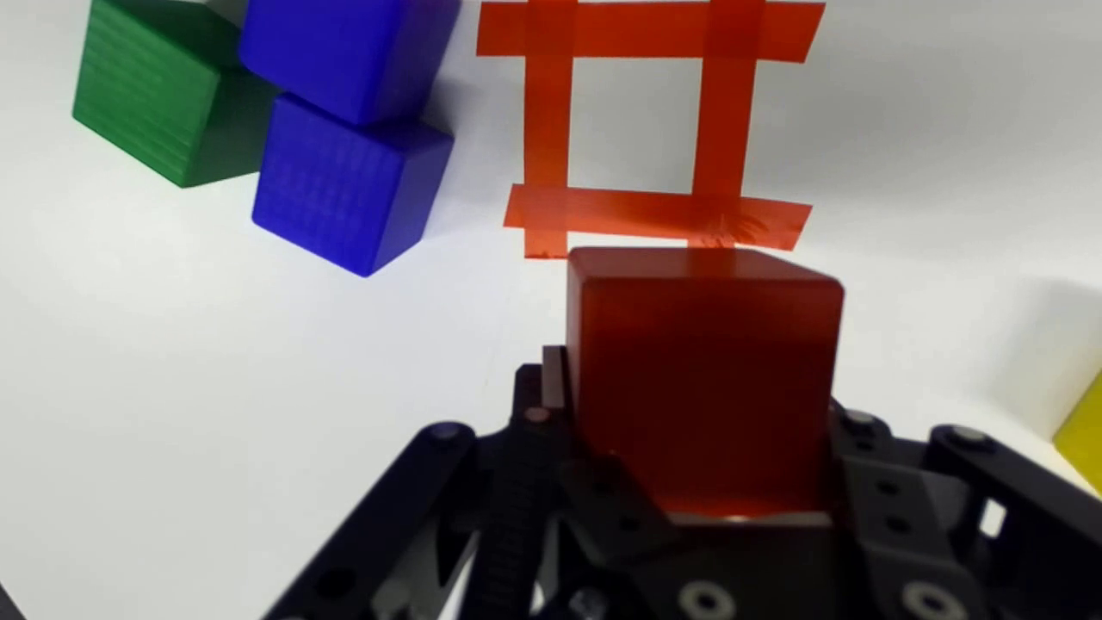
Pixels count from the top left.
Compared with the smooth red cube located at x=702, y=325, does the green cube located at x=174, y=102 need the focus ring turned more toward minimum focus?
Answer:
No.
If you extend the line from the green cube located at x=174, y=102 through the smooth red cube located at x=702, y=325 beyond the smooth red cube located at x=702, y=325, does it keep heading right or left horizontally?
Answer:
Right.
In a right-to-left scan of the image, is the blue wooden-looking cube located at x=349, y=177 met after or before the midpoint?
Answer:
After.
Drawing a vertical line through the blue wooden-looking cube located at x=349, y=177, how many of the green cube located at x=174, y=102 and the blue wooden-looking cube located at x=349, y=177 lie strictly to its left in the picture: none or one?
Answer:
One.
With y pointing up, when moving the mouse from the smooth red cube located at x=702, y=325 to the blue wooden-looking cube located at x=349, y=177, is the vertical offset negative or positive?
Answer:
Positive.
